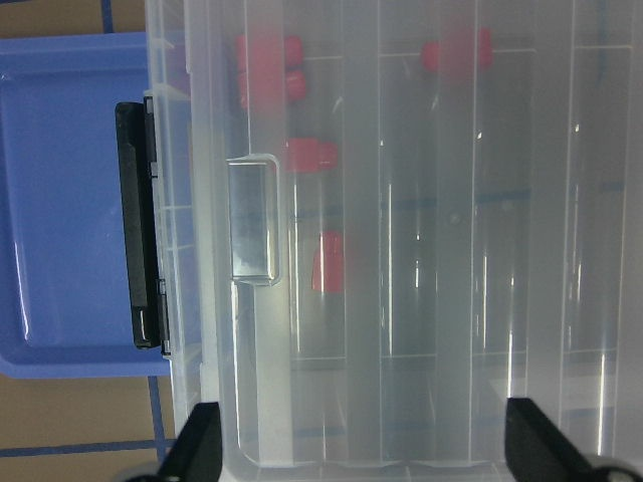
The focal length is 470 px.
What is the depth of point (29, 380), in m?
0.50
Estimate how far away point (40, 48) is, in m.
0.44
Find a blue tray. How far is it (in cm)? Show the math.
Location: (59, 201)
Edges: (71, 38), (84, 376)
Apparent size = sqrt((84 - 71)**2 + (376 - 38)**2) = 338 px
Physical size ~ 33.3 cm
Depth = focal length * physical size / apparent size = 470 * 33.3 / 338 = 46.3 cm
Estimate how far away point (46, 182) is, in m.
0.47
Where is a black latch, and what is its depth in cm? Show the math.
Location: (140, 225)
Edges: (133, 103), (150, 347)
Apparent size = sqrt((150 - 133)**2 + (347 - 103)**2) = 245 px
Physical size ~ 17.1 cm
Depth = focal length * physical size / apparent size = 470 * 17.1 / 245 = 32.8 cm
